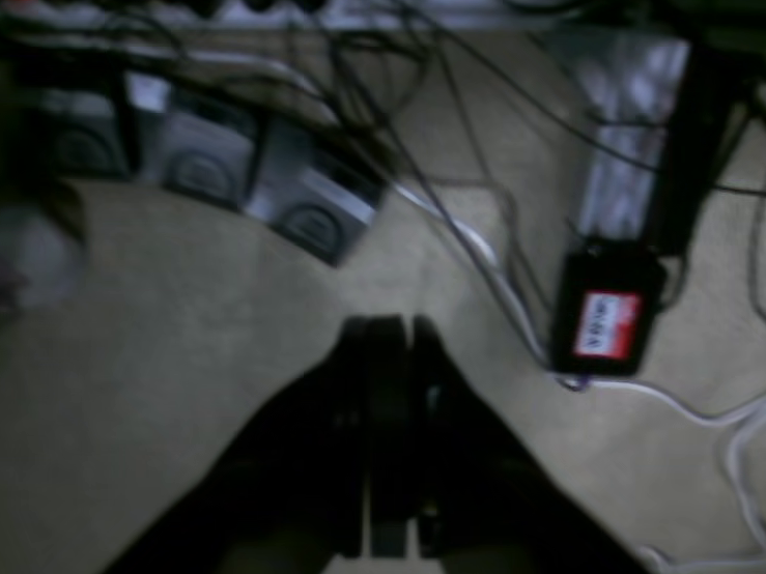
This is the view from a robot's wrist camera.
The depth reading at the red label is 59cm.
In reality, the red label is 6cm wide.
